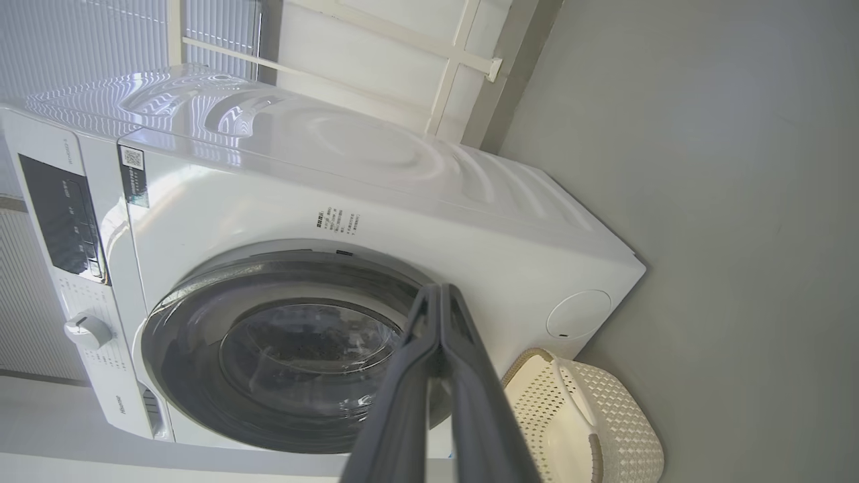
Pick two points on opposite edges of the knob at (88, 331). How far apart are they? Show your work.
True span ≈ 5.1 cm
Edges: (73, 317), (103, 345)
Span in pixels = sqrt((103 - 73)^2 + (345 - 317)^2) = 41 px
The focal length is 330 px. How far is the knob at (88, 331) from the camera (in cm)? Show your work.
Depth = focal length * true span / span in pixels = 330 * 5.1 / 41 = 41.0 cm
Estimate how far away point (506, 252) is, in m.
0.432
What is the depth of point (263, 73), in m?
1.024
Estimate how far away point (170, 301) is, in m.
0.355
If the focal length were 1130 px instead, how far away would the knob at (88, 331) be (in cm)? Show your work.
Depth = focal length * true span / span in pixels = 1130 * 5.1 / 41 = 140.6 cm
